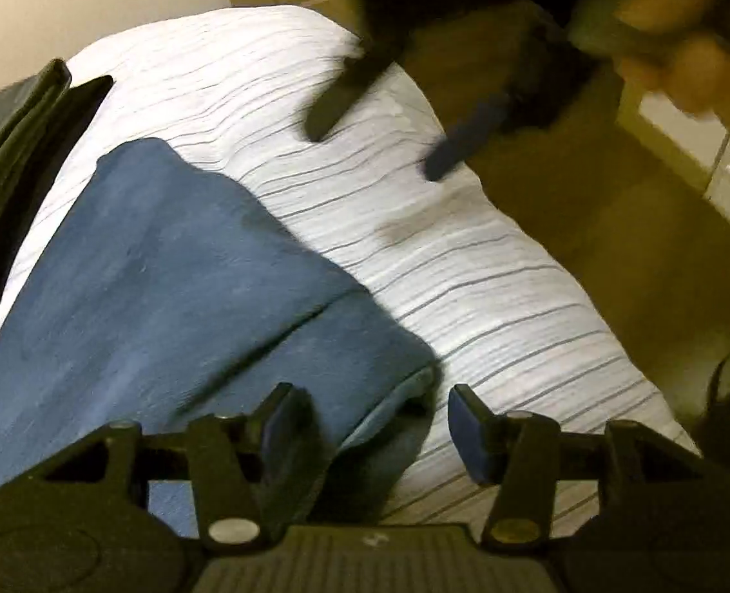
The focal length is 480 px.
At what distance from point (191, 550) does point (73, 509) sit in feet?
0.069

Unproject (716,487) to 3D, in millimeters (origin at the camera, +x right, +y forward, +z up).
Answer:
(58, 60, -32)

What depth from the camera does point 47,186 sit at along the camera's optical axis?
374mm

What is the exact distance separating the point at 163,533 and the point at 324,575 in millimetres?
24

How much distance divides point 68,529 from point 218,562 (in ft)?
0.078

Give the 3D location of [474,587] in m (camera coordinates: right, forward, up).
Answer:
(0.013, 0.051, -0.037)

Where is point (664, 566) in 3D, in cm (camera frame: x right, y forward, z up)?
(3.9, 4.7, -3.6)

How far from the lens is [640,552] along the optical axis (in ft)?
0.167

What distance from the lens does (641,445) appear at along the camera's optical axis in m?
0.080

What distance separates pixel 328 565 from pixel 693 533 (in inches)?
2.06

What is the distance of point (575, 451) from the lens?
86mm

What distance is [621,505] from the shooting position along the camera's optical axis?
61 millimetres

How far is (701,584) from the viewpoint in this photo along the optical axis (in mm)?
42

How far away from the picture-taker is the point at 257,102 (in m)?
0.354

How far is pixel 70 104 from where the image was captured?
1.368ft

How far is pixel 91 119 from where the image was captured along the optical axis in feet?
1.376

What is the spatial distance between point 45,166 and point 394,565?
18.86 inches
